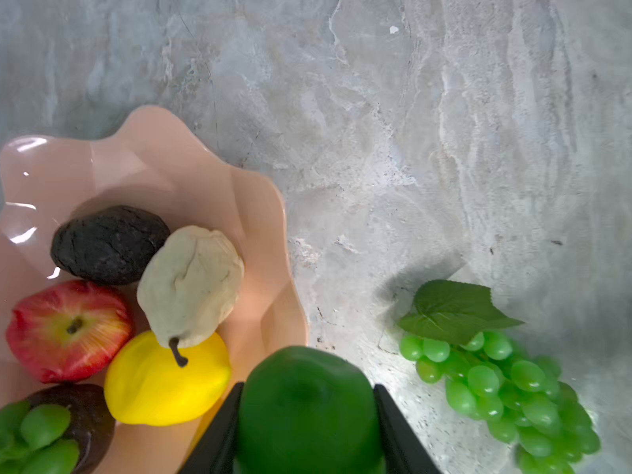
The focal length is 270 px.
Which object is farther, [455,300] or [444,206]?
[444,206]

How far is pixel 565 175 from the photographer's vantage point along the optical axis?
25.4cm

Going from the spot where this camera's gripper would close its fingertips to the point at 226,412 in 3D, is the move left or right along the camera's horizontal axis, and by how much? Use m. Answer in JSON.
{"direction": "left", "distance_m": 0.021}

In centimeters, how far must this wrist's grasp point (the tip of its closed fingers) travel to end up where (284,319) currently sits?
9.3

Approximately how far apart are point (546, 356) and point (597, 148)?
183 mm

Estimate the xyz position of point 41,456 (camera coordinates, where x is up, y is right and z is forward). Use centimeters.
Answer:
(-11.1, -14.9, 13.4)

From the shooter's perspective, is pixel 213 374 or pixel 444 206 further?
pixel 444 206

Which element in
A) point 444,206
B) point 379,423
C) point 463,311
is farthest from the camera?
point 444,206

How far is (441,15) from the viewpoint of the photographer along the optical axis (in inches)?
10.30

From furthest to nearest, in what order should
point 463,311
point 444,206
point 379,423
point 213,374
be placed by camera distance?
point 444,206
point 463,311
point 213,374
point 379,423

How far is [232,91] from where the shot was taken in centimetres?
24.9

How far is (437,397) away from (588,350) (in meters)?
0.140

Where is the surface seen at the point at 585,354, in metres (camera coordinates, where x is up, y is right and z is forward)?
(-0.098, 0.238, 0.243)

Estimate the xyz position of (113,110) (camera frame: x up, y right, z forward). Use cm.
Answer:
(11.0, -19.0, 24.4)

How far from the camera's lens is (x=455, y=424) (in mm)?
235

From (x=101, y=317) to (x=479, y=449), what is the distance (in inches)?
12.52

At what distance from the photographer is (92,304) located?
6.64 inches

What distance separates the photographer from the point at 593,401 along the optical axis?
241 mm

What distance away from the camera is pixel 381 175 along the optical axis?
24.9cm

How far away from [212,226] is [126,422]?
0.439ft

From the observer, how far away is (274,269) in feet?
0.641

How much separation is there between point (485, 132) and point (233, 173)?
0.230m

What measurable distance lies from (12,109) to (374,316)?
0.382 meters

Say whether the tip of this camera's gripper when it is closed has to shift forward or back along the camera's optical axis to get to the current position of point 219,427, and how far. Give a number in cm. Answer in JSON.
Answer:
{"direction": "back", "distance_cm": 2.3}

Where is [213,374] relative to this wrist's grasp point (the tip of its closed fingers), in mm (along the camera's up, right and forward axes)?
(-31, -62, 77)

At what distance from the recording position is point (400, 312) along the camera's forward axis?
24.0 centimetres

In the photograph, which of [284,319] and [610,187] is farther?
[610,187]
